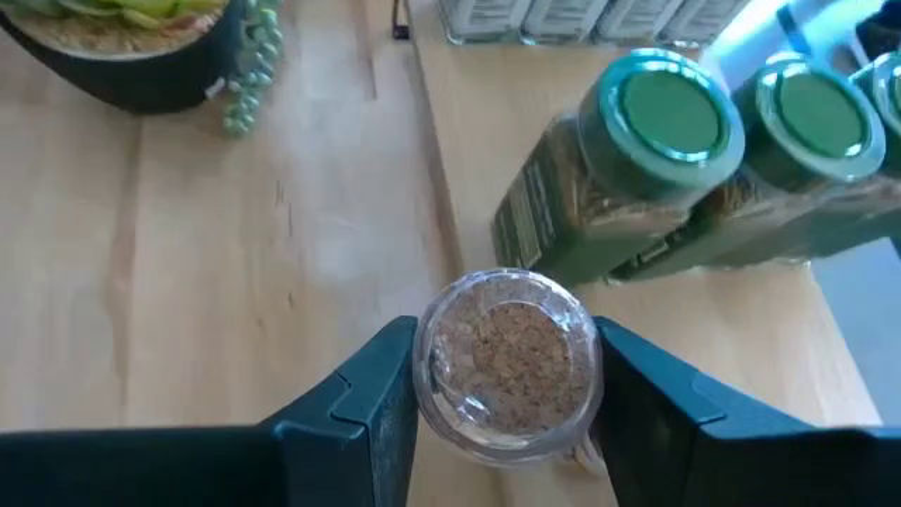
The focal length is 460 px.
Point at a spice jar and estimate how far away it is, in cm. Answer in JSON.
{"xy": [508, 379], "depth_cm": 8.4}
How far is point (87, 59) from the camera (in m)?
0.195
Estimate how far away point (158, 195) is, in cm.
23.7
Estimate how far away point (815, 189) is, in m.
0.133
